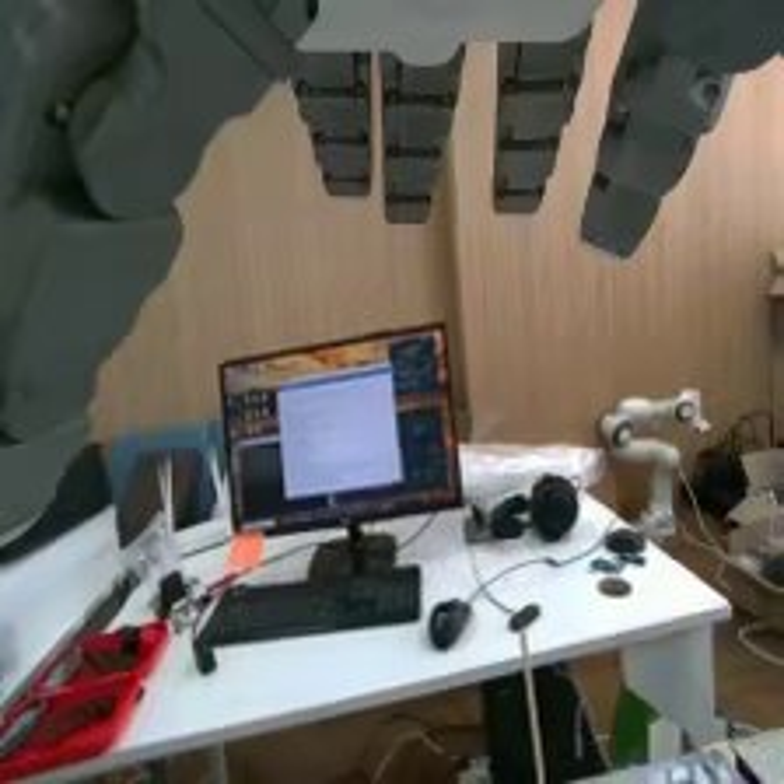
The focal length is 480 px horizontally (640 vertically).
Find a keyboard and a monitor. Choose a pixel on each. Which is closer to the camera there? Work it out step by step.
Keyboard: pixel (313, 603), depth ~ 96.1 cm
Monitor: pixel (344, 435), depth ~ 109.6 cm
Comparison: 96.1 < 109.6
Closer: keyboard
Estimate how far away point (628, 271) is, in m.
2.62
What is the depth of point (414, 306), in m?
2.71
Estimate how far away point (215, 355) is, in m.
2.65
